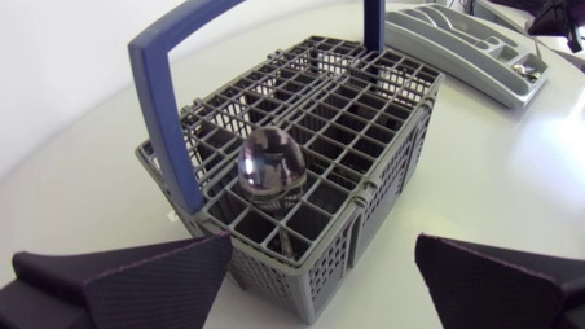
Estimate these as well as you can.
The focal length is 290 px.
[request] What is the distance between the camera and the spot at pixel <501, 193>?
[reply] About 269 mm
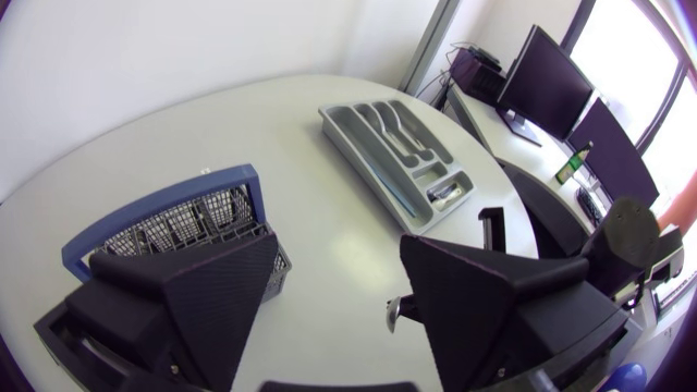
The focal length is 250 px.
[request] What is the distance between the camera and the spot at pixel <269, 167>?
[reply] About 481 mm
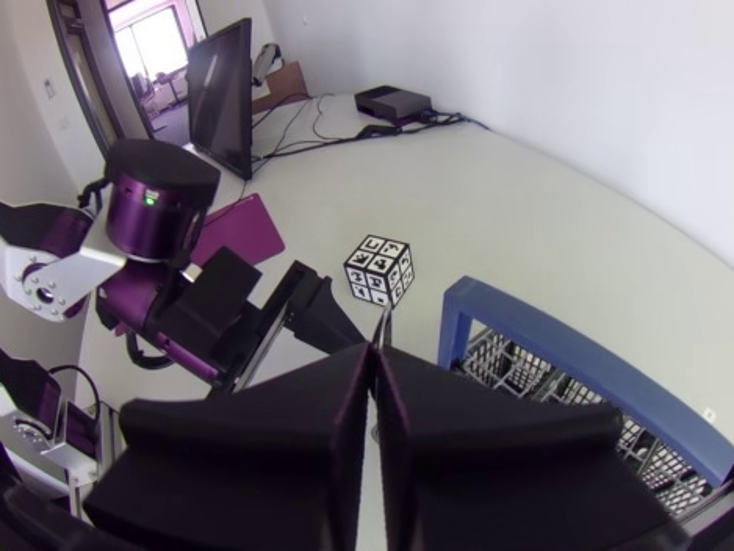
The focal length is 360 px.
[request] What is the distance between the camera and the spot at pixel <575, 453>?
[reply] About 45 mm
